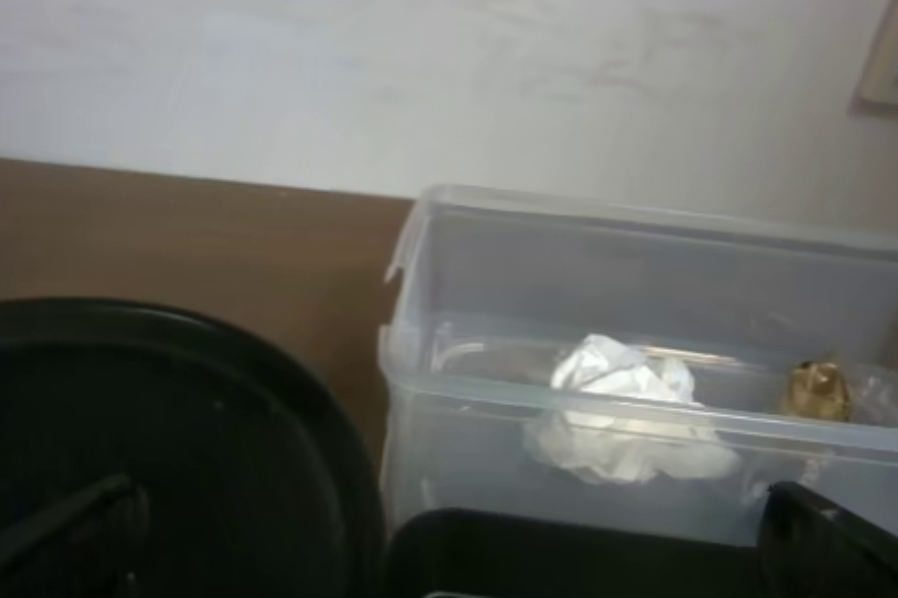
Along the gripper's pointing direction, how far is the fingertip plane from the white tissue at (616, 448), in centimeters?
11.3 cm

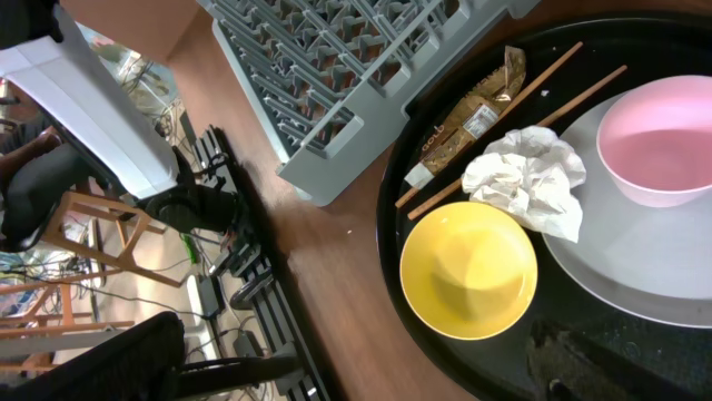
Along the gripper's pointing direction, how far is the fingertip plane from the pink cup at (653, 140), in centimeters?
19.4 cm

